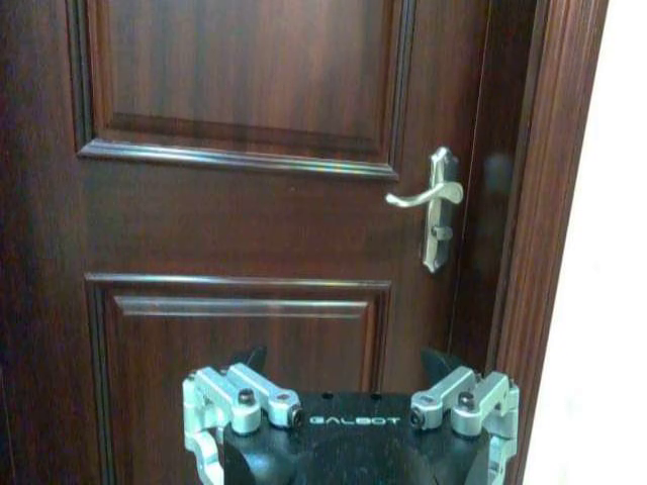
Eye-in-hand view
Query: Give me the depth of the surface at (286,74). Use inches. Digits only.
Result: 18.7
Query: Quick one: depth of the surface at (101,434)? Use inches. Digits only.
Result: 21.0
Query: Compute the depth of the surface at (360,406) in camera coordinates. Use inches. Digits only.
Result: 5.7
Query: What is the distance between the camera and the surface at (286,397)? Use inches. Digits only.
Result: 5.6
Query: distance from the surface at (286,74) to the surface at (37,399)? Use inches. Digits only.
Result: 20.9
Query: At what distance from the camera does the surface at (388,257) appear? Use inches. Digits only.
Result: 21.5
